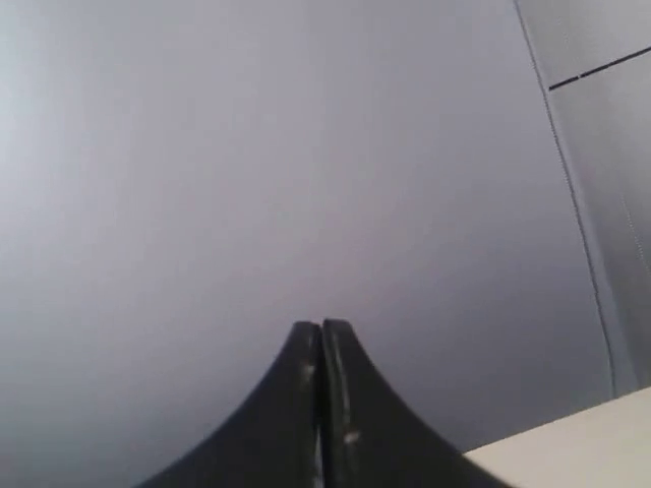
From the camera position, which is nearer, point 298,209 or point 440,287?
point 298,209

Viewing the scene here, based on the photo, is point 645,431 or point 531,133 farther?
point 531,133

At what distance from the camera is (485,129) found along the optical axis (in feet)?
2.785

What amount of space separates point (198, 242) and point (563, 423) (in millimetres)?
562

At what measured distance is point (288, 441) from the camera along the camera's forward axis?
2.73 inches

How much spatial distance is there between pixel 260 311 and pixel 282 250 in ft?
0.339

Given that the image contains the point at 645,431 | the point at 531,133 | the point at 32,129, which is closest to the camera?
the point at 645,431

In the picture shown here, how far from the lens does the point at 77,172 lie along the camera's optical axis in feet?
2.367

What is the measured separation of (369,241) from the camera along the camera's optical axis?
81.8cm

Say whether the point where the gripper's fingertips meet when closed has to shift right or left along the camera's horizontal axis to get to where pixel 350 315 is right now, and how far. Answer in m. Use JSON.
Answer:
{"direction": "right", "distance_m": 0.044}

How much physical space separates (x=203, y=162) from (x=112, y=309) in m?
0.258

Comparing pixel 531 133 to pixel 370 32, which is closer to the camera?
pixel 370 32

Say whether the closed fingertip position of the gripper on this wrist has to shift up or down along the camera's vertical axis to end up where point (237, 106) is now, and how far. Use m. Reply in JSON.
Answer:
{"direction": "up", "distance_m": 0.209}

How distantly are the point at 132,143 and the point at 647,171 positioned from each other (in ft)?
2.731

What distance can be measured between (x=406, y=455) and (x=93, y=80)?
2.526 feet

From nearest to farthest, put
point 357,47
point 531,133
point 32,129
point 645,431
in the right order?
point 645,431
point 32,129
point 357,47
point 531,133

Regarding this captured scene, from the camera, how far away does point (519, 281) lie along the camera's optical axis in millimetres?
882

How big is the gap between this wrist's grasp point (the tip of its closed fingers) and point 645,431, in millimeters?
643

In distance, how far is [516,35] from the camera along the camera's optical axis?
86.4cm

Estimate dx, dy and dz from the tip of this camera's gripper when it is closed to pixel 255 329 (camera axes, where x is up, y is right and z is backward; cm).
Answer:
(-13.9, -10.8, -67.9)

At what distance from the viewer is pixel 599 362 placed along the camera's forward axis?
92.4cm

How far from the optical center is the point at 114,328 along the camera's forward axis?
2.473 ft

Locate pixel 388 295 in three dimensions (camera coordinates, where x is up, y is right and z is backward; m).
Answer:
(-0.121, 0.107, -0.834)

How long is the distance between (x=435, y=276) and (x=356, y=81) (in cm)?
34.7

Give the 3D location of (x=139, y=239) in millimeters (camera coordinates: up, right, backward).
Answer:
(-25, -274, -751)

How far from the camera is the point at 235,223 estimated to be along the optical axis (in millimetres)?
775

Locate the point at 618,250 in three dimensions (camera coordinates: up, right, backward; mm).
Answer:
(-50, 531, -910)
